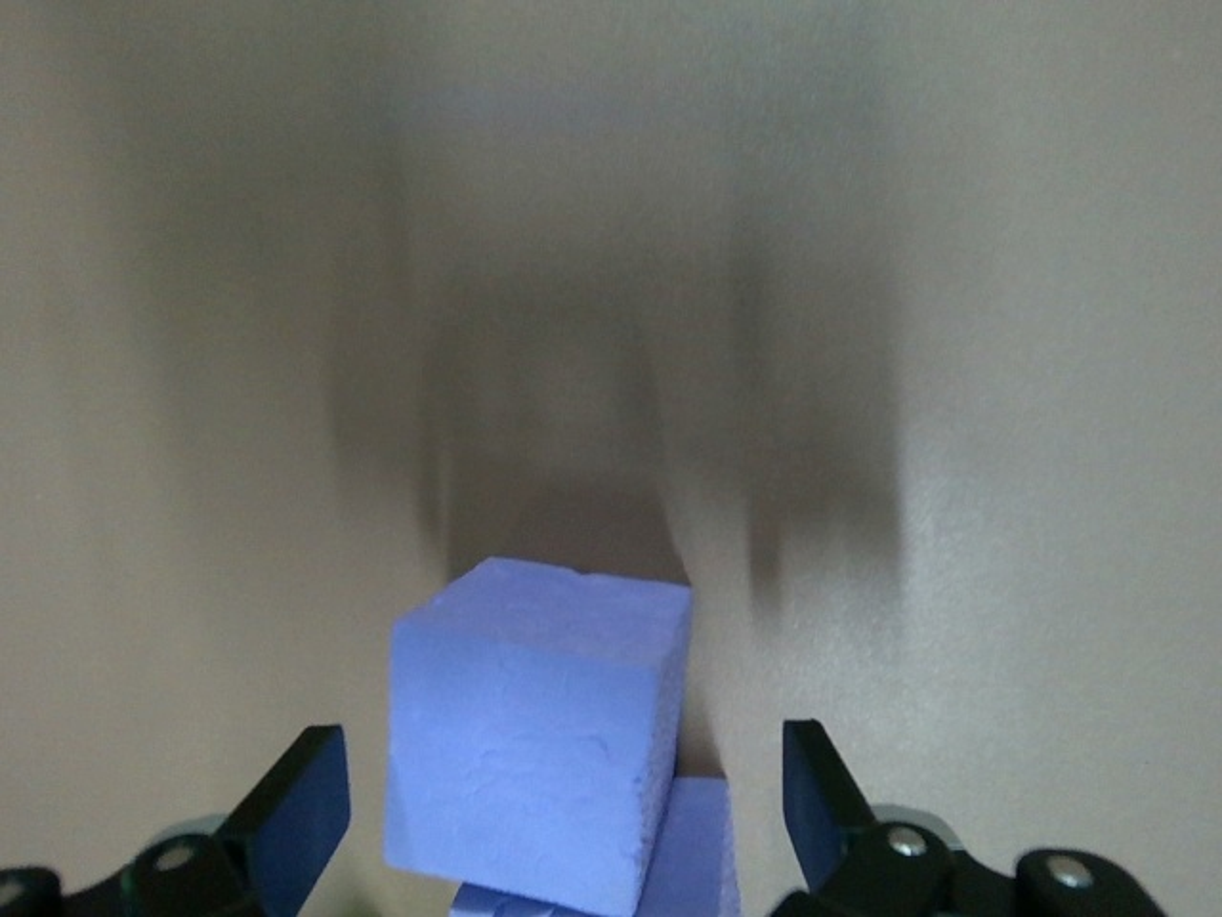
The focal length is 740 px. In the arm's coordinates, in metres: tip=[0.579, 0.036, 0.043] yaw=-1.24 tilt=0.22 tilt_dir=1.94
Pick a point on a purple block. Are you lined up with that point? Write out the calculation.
Purple block: pixel (539, 755)
Going straight down, the gripper lands at: (567, 730)
Offset right in the image ≈ -0.002 m
Offset up in the image ≈ 0.002 m
Image right, in the arm's axes = (cos(yaw), sin(yaw)) = (cos(-1.24), sin(-1.24)) = (0.325, -0.946)
Image up, in the arm's axes = (-sin(yaw), cos(yaw)) = (0.946, 0.325)
Move = offset right × image right + offset up × image up = -0.002 × (0.325, -0.946) + 0.002 × (0.946, 0.325) = (0.001, 0.003) m
Target = tip + move = (0.579, 0.036) + (0.001, 0.003) = (0.580, 0.039) m
Length of the move = √(0.001² + 0.003²) = 0.003 m
Lined up (within 0.02 m)? 0.003 < 0.02, so yes
